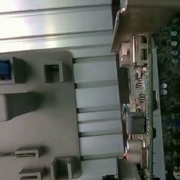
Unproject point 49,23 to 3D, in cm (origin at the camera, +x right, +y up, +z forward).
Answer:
(-6.1, 10.3, 42.0)

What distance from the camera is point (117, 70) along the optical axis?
400 millimetres

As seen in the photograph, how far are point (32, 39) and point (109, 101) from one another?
0.508 ft

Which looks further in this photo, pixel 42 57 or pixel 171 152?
pixel 42 57

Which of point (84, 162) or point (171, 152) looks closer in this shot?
point (171, 152)

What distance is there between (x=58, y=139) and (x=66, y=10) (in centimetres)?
20.4

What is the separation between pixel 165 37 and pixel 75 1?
15.1 cm

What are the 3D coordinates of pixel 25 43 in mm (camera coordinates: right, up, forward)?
(-100, 73, 424)

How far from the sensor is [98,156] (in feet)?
1.374

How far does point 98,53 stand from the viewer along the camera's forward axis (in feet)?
1.359

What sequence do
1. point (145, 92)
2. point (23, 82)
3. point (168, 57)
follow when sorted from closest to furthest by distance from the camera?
point (145, 92)
point (168, 57)
point (23, 82)

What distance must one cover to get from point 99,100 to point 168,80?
0.113 meters

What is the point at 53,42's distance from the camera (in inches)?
16.55

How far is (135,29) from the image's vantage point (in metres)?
0.119

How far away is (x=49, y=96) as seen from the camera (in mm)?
418

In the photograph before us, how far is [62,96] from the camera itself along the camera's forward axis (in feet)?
1.368

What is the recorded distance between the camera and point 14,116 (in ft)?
1.007
